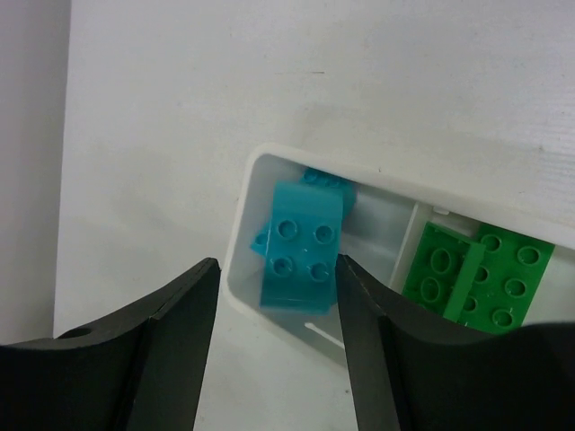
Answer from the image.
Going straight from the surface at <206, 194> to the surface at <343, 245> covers 14 cm.
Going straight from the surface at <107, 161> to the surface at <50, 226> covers 23 cm.
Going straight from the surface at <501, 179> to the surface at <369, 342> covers 14 cm.
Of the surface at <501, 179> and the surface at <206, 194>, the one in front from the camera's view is the surface at <501, 179>.
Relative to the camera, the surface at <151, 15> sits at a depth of 35 cm.
